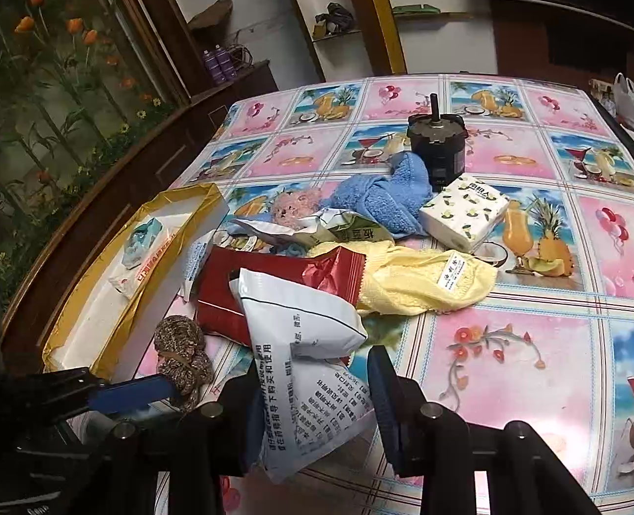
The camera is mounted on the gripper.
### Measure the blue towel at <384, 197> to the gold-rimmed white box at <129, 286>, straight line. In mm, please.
280

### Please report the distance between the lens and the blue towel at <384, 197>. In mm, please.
237

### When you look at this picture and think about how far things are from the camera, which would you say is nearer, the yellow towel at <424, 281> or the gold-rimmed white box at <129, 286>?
yellow towel

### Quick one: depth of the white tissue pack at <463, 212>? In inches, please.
8.8

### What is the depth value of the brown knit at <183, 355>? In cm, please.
20.1

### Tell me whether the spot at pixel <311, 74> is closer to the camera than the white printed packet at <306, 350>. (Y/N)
N.

